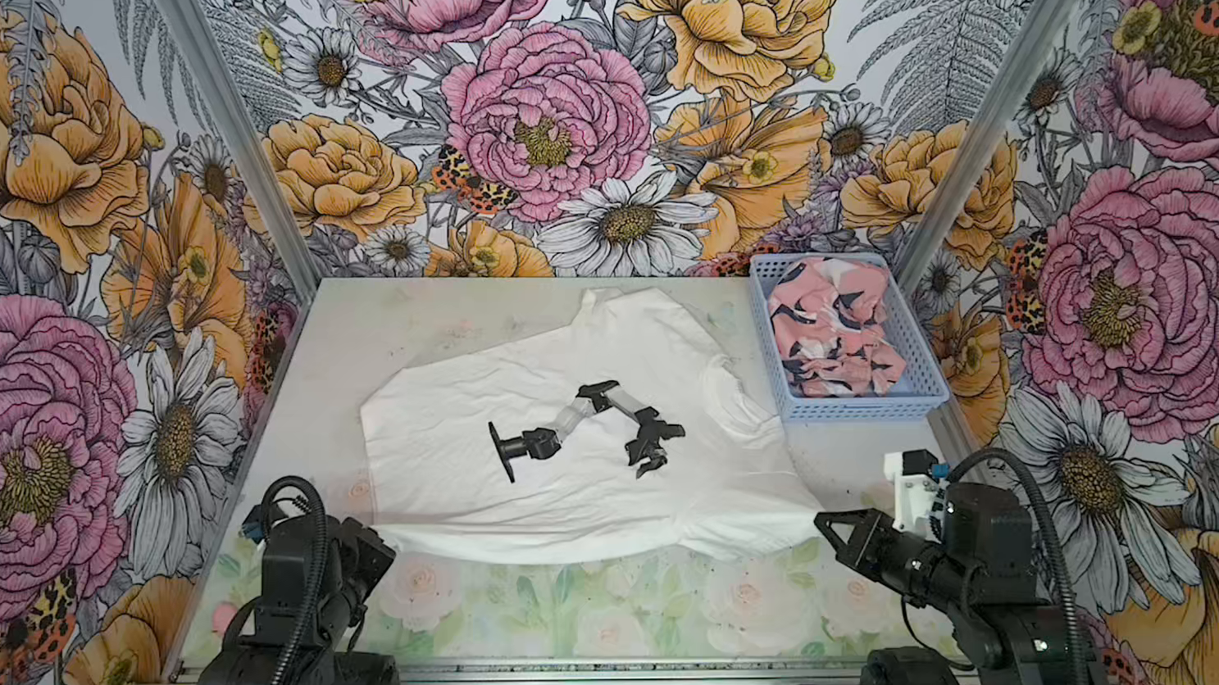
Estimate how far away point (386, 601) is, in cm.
85.1
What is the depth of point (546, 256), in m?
1.23
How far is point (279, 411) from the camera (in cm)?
104.5
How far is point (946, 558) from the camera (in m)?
0.59
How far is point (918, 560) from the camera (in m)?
0.60
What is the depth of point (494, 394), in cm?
107.1
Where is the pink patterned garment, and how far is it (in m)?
(828, 314), 1.112 m
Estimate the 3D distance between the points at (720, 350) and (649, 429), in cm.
21.7
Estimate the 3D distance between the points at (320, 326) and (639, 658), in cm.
79.2
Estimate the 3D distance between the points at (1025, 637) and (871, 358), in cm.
65.8
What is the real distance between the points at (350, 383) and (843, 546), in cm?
80.3
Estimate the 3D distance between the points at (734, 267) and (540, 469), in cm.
59.2
